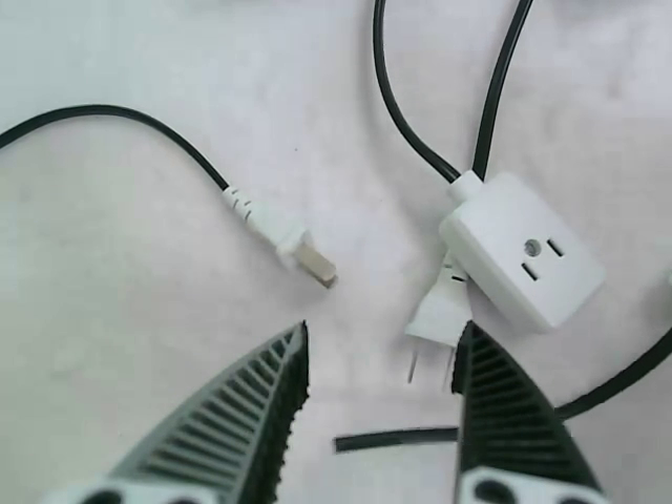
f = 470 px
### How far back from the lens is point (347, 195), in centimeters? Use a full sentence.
The range from the camera to point (347, 195) is 18 centimeters.

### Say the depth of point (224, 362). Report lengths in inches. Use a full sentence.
From where the picture was taken, point (224, 362) is about 7 inches away.

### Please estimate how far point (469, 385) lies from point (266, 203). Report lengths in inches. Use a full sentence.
Measured point to point, point (469, 385) and point (266, 203) are 4 inches apart.

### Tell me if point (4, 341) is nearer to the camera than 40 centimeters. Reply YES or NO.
YES

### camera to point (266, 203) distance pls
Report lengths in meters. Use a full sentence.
The depth of point (266, 203) is 0.18 meters.

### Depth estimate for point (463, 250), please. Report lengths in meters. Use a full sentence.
From the lens, point (463, 250) is about 0.16 meters away.

